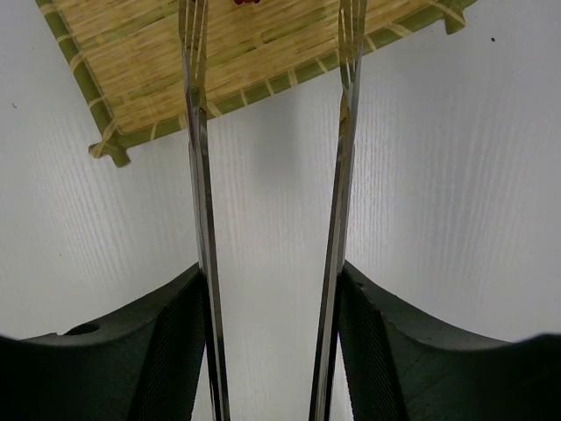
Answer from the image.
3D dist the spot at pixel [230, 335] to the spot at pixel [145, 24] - 225 millimetres
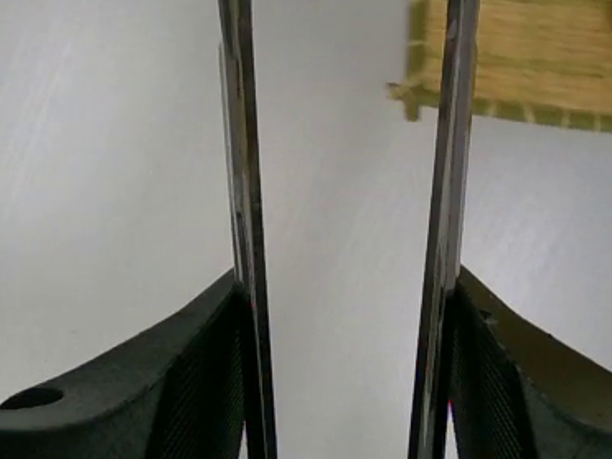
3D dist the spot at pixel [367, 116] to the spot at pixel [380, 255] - 76 millimetres
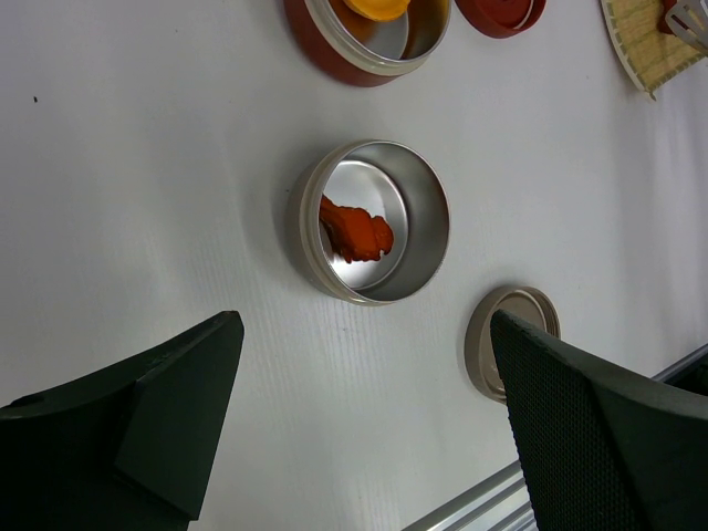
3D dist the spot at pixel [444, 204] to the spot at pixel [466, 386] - 184 millimetres
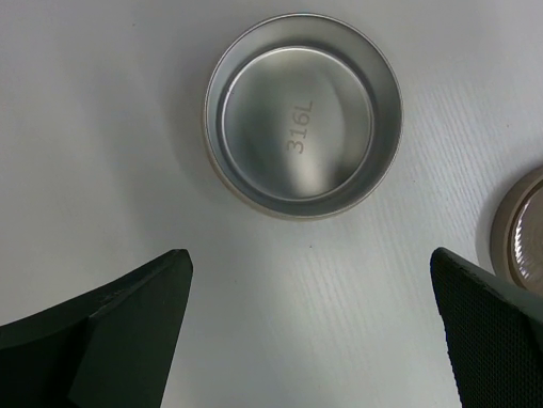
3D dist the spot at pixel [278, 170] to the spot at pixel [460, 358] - 178 millimetres
